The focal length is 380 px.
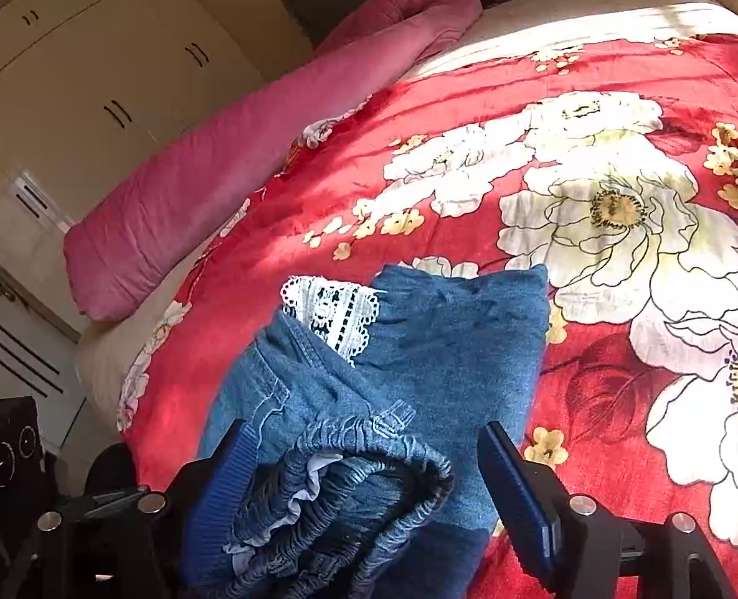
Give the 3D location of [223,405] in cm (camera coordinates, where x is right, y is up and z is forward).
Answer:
(-8.9, -6.3, 21.5)

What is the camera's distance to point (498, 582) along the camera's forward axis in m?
0.118

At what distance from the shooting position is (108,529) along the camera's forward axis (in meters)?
0.061

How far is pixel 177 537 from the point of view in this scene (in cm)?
6.2

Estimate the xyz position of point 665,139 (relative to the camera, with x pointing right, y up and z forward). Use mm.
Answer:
(237, 135, 219)

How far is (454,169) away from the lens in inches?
13.21

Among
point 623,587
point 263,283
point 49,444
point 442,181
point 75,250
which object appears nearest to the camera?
point 623,587

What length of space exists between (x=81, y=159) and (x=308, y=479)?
2.587 metres

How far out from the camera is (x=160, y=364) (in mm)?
432

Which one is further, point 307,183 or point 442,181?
point 307,183

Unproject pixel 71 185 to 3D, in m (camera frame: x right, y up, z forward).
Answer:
(-1.806, 0.745, 1.744)

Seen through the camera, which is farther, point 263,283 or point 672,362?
point 263,283

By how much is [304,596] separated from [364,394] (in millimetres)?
101

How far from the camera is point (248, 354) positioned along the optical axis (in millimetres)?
228

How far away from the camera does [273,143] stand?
0.713 metres

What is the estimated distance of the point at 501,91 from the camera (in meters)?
0.426

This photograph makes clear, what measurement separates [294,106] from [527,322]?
732mm

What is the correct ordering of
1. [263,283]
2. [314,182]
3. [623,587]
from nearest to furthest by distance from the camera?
1. [623,587]
2. [263,283]
3. [314,182]

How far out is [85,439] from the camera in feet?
6.452

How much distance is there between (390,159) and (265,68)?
9.336ft

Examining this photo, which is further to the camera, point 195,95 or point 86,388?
point 195,95

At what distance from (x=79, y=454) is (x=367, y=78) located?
2741 mm

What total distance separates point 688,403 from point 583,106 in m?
0.302
